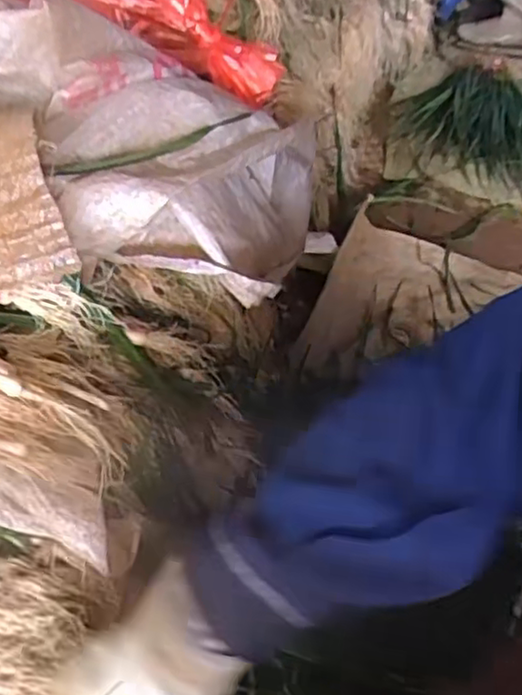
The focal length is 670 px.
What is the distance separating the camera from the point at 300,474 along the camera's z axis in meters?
0.371

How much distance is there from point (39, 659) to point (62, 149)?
1.198 feet

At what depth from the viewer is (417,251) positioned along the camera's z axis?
4.099ft

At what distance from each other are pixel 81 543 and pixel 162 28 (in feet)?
1.680

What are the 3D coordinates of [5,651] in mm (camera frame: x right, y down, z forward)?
(-169, 200, 437)

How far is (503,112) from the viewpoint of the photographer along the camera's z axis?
5.456 feet

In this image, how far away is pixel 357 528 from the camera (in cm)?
36.0

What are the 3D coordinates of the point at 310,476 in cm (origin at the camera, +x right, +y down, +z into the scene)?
(2.5, 6.9, 37.0)

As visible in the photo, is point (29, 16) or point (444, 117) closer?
point (29, 16)

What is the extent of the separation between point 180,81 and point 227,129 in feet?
0.204

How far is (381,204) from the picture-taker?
134.7cm

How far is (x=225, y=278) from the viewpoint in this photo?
1.855 feet

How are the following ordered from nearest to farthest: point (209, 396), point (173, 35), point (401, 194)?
point (209, 396), point (173, 35), point (401, 194)

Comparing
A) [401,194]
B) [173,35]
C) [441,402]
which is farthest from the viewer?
[401,194]

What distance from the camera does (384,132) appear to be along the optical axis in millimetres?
1493

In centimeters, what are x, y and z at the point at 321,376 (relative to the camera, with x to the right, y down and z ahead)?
(8.9, 4.2, 103.2)

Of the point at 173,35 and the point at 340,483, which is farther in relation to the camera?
the point at 173,35

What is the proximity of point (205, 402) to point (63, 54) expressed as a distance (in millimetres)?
323

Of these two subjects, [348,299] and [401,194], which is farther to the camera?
[401,194]

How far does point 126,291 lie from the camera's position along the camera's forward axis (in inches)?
23.05

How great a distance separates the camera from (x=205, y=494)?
0.608 metres

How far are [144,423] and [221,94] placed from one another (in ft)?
0.995

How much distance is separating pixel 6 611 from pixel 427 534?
0.920 ft
